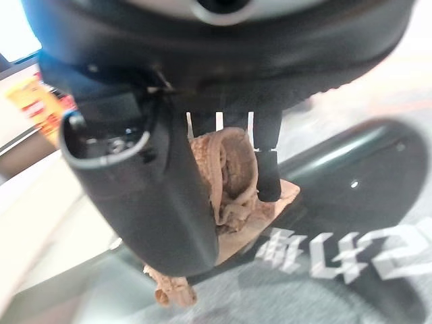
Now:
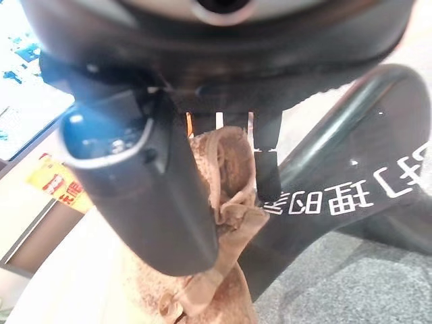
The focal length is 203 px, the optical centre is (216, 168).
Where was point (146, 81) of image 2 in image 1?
on the gripper
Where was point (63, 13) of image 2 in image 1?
on the gripper
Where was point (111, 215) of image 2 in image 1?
on the gripper
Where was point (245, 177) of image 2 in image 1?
moved
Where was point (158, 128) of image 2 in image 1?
on the gripper
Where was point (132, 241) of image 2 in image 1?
on the gripper
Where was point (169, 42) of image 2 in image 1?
on the gripper
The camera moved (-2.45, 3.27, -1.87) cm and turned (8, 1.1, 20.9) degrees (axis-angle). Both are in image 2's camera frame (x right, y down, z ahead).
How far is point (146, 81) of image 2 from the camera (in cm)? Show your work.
Match in image 1: it moves with the camera, so can't triangulate
Depth by eye ~ 5.5 cm
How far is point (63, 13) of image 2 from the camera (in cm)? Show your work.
Match in image 1: it moves with the camera, so can't triangulate
Depth by eye ~ 4.0 cm
